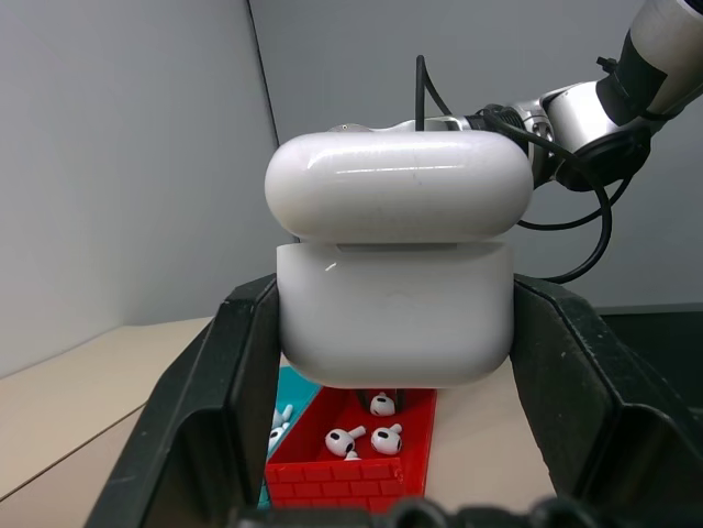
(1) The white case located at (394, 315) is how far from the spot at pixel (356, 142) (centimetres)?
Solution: approx. 3.4 cm
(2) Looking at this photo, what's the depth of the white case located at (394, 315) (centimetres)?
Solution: approx. 8.8 cm
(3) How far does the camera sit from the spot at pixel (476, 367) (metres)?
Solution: approx. 0.087 m
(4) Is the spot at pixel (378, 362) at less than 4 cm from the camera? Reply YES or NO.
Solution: NO
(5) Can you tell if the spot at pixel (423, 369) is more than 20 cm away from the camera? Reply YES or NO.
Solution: NO
